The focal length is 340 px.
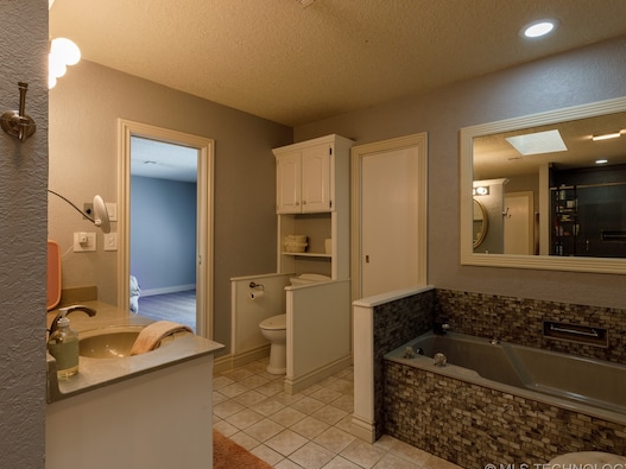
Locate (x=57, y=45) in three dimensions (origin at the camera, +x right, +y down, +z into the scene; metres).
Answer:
(-1.11, -0.82, 1.50)

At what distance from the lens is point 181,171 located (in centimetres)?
616

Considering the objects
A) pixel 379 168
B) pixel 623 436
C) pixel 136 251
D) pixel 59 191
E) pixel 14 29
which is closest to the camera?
pixel 14 29

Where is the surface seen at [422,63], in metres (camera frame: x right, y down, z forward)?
(0.77, -1.21, 2.36)

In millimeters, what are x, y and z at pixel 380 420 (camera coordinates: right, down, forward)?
(426, 1166, 2127)

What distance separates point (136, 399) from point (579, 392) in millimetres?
2504

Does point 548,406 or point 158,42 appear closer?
point 548,406

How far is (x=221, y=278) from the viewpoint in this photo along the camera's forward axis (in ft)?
10.3

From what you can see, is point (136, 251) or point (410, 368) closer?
point (410, 368)

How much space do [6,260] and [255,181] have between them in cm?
270

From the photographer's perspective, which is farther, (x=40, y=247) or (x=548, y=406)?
(x=548, y=406)

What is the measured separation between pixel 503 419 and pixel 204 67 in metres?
2.85

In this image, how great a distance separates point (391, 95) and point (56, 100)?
2.46 meters

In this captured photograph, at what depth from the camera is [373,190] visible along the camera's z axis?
3.16 meters

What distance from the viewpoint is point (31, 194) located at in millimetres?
829

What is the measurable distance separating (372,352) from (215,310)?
158cm

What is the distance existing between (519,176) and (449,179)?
49 cm

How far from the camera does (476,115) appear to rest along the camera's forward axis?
254 cm

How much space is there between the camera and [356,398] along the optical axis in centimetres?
216

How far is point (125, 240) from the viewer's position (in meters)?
2.52

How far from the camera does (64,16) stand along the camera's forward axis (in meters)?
1.87

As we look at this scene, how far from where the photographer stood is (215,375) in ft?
10.0

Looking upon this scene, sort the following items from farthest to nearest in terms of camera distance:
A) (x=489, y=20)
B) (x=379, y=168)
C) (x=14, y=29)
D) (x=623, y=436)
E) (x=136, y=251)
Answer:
(x=136, y=251) → (x=379, y=168) → (x=489, y=20) → (x=623, y=436) → (x=14, y=29)
